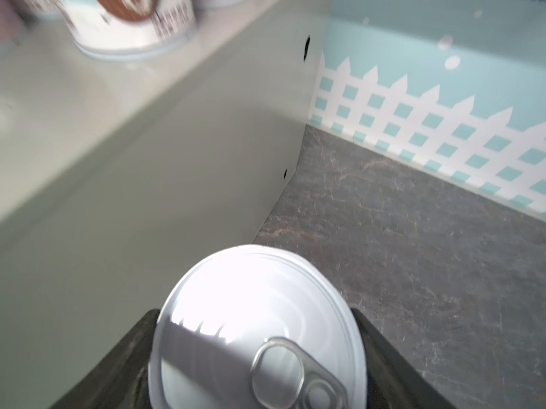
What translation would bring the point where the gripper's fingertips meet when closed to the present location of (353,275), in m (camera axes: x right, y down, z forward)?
(0.150, 0.072, 0.334)

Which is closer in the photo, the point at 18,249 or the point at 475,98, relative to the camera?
the point at 18,249

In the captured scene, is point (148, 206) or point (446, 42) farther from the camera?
point (446, 42)

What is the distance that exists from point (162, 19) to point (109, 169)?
8.2 centimetres

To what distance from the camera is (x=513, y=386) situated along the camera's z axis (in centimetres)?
37.2

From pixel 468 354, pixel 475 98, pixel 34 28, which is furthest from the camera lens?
pixel 475 98

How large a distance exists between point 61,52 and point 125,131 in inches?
3.11

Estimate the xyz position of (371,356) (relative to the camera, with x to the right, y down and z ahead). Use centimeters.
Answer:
(3.3, 4.8, 8.4)

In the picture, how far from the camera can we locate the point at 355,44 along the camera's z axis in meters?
0.48

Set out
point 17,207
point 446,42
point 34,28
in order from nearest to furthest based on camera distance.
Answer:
point 17,207 < point 34,28 < point 446,42

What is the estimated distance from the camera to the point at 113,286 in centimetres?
13.4

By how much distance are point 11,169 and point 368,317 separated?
1.469 ft

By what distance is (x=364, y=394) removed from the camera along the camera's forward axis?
77mm

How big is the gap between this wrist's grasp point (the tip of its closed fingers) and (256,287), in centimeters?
2.0

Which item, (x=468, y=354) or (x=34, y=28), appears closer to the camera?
(x=34, y=28)

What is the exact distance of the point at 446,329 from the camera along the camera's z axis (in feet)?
1.32

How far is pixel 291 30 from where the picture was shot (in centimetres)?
20.6

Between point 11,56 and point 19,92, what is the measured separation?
41 millimetres

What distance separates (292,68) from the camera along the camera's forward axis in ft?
0.81

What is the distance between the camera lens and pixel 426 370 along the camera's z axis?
370 millimetres

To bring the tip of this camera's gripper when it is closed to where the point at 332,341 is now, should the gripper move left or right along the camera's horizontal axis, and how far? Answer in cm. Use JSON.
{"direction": "right", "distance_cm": 2.9}

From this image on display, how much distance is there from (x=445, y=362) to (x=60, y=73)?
538 mm

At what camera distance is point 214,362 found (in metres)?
0.08

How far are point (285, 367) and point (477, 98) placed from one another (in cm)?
57.8

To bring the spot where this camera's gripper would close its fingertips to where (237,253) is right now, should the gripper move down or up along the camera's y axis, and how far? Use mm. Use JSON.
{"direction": "up", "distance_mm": 29}

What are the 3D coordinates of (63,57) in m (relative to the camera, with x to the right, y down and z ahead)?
(-0.119, -0.078, 0.117)

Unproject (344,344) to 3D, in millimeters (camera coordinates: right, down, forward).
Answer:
(23, 44, 81)
